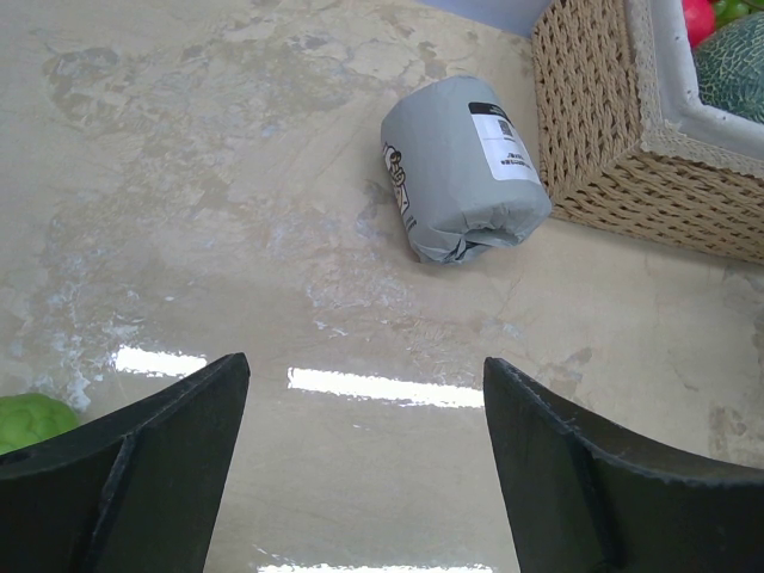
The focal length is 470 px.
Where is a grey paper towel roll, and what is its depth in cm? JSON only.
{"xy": [470, 196], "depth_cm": 33.5}
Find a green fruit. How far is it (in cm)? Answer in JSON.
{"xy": [32, 418], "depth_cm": 25.3}
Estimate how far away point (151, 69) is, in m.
0.392
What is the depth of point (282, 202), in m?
0.394
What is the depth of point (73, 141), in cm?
35.7
